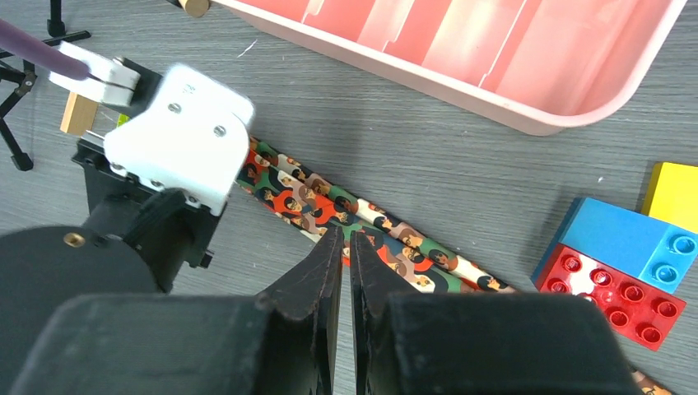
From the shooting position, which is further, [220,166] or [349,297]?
[349,297]

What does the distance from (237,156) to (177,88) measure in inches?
1.43

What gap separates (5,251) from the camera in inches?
3.91

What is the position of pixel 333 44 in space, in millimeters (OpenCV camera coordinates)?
(-10, -93, 215)

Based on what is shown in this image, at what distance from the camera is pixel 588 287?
0.201 m

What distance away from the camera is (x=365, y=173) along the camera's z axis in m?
0.292

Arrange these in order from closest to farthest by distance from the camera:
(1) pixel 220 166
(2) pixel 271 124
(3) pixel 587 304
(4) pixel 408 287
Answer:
(3) pixel 587 304 → (4) pixel 408 287 → (1) pixel 220 166 → (2) pixel 271 124

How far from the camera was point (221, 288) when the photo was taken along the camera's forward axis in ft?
1.116

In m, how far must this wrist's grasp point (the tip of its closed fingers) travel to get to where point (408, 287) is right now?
0.063

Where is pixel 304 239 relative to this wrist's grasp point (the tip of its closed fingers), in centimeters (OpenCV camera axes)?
(-3.8, 1.9, 16.0)

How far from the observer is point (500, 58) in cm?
25.6

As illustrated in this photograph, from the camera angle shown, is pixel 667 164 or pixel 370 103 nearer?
pixel 667 164

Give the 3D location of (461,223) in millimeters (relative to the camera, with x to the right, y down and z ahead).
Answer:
(82, 18, 264)

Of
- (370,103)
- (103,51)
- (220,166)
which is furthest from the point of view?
(103,51)

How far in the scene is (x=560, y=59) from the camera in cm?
24.2

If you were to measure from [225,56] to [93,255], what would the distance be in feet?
0.934

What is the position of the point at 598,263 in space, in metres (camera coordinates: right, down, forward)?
(0.140, 0.037, 0.199)

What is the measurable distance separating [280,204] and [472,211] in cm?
15.4

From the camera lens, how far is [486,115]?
9.70 inches

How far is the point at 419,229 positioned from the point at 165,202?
17.6 cm

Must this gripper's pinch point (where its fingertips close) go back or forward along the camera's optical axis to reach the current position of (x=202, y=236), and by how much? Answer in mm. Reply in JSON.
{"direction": "forward", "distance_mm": 69}

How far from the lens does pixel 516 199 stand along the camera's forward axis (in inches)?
9.90

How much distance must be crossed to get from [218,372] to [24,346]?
9.7 cm

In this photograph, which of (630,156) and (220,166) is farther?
(630,156)

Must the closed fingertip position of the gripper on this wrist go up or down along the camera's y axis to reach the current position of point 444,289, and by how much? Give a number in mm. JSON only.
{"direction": "down", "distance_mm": 49}

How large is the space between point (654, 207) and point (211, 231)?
0.878 feet

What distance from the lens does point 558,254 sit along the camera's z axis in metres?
0.211
